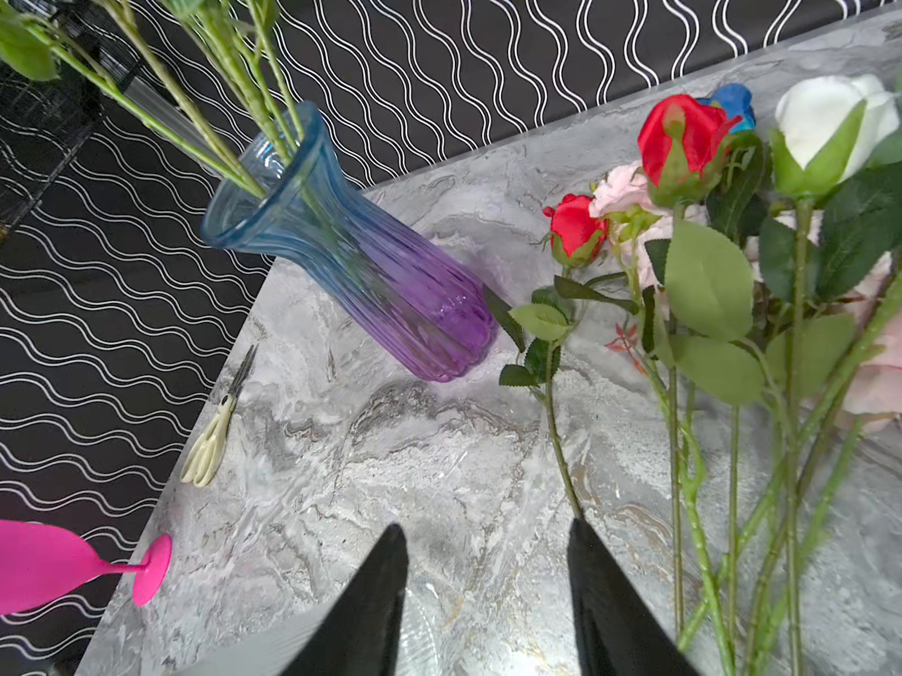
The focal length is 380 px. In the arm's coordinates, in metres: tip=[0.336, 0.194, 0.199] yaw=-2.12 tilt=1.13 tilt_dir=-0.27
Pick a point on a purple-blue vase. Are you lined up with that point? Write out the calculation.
Purple-blue vase: pixel (410, 294)
Going straight down, the gripper lands at: (638, 572)
Gap right in the picture ≈ -0.110 m
Gap up in the picture ≈ 0.171 m
Picture right, in the arm's axes = (cos(yaw), sin(yaw)) = (cos(-2.12), sin(-2.12)) = (-0.522, -0.853)
Picture up, in the arm's axes = (-sin(yaw), cos(yaw)) = (0.853, -0.522)
Move = gap right × picture right + gap up × picture up = -0.110 × (-0.522, -0.853) + 0.171 × (0.853, -0.522) = (0.203, 0.005) m
New position = tip + move = (0.336, 0.194) + (0.203, 0.005) = (0.539, 0.199) m
Distance to move = √(0.203² + 0.005²) = 0.203 m
Lined up (within 0.02 m)? 0.203 ≥ 0.02, so no
